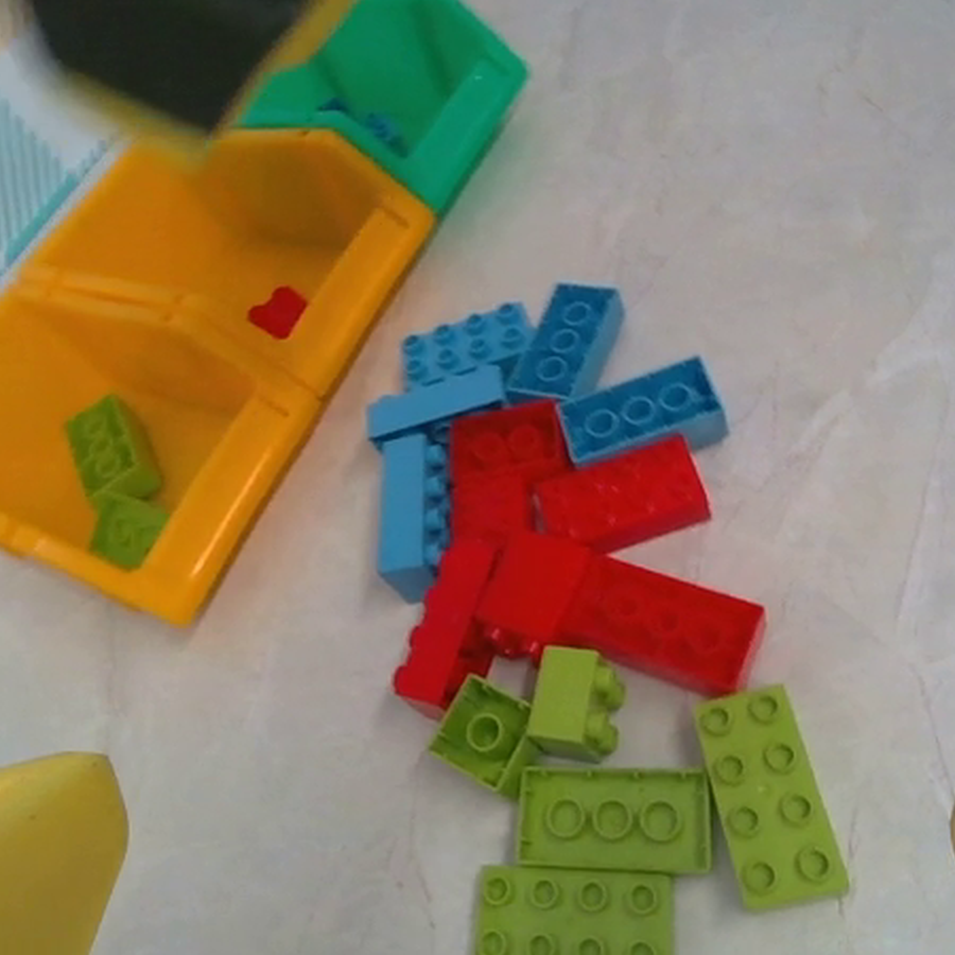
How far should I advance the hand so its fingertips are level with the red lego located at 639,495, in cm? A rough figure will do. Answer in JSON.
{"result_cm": 22}
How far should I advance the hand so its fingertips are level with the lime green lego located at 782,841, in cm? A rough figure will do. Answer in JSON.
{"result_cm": 11}
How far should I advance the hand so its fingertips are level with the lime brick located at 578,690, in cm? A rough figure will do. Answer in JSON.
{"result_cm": 15}
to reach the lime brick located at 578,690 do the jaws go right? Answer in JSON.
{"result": true}
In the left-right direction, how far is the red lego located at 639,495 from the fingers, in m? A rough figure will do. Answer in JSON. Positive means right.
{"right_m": 0.04}
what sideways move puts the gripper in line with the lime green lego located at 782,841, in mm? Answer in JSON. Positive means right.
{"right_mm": 75}
